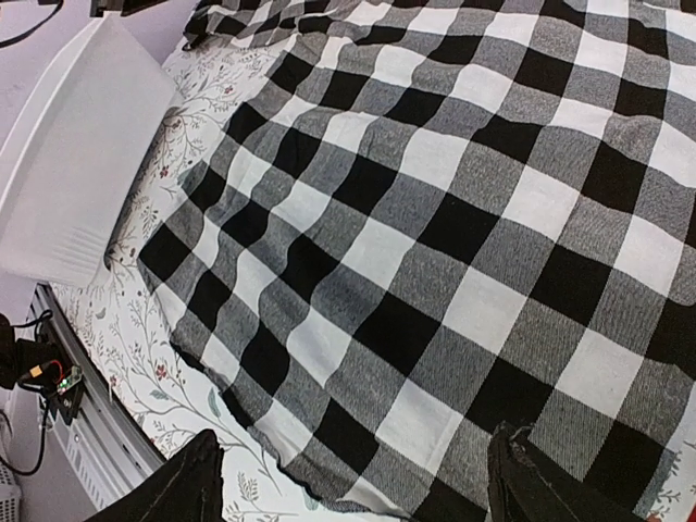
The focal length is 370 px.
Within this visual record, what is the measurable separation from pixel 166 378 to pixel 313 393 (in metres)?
0.166

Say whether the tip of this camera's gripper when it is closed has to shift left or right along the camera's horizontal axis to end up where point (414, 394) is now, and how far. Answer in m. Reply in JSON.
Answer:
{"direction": "right", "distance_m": 0.035}

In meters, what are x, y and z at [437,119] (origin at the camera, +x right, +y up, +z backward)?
(0.064, 0.103, -0.255)

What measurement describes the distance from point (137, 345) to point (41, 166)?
214 millimetres

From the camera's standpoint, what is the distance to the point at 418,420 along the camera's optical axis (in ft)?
0.633

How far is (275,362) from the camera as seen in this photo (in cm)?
24.8

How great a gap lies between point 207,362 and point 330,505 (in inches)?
5.75

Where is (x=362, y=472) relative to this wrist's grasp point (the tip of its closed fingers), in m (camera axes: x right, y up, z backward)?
(0.006, -0.075, -0.103)

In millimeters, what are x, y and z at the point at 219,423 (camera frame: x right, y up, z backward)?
(-104, -131, -264)

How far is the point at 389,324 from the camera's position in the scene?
8.81 inches

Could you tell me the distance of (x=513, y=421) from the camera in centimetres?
17.6

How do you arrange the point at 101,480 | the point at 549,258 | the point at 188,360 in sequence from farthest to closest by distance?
1. the point at 101,480
2. the point at 188,360
3. the point at 549,258

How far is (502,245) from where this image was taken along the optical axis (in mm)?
213

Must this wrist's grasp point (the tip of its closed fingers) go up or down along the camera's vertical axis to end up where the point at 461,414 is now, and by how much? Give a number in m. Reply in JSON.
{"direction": "down", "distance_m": 0.035}

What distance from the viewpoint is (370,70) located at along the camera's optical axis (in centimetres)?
30.0

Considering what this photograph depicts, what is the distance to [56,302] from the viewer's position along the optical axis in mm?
456

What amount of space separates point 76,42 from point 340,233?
0.490 m

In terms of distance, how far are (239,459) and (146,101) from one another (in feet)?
1.349

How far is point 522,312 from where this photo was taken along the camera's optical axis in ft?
0.637

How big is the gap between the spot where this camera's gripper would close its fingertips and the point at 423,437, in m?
0.114

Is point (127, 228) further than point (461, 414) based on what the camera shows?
Yes

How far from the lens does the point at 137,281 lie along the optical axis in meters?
0.365

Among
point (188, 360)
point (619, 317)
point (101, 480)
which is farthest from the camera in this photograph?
point (101, 480)

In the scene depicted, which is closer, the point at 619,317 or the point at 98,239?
the point at 619,317

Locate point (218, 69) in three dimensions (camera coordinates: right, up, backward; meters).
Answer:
(-0.179, 0.257, -0.436)

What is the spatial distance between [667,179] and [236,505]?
387 millimetres

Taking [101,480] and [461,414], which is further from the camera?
[101,480]
